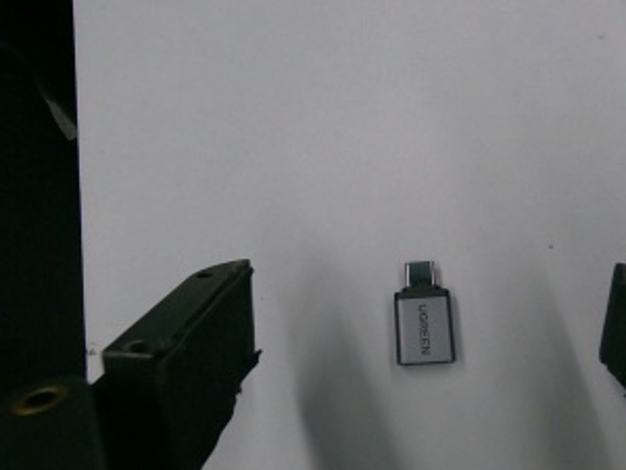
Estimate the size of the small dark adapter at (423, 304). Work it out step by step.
Real size ≈ 2.6 cm
Endpoints: (421, 261), (426, 361)
Apparent size = √((426 - 421)² + (361 - 261)²) = 100 px
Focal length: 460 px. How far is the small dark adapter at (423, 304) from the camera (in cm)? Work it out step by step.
Depth = focal length × real size / apparent size = 460 × 2.6 / 100 = 12.0 cm
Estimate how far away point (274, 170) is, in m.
0.139
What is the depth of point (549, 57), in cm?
14.3
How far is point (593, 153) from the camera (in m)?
0.131
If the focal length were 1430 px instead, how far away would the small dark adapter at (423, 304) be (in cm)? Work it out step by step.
Depth = focal length × real size / apparent size = 1430 × 2.6 / 100 = 37.2 cm
